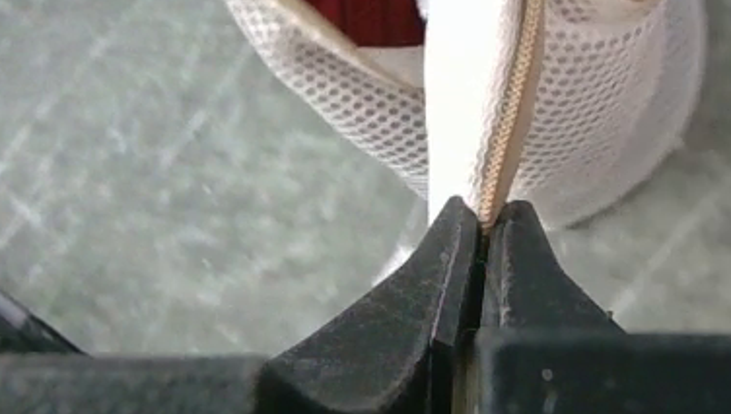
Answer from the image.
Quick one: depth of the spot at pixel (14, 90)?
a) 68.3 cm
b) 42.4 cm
a)
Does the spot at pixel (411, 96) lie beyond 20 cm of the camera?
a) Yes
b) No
a)
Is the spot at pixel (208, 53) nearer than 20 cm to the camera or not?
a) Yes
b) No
b)
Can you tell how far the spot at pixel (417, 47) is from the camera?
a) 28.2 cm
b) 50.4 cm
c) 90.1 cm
a)
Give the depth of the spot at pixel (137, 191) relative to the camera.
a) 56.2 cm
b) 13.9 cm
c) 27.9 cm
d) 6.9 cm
a)
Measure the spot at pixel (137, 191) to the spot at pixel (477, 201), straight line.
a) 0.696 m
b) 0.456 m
b)
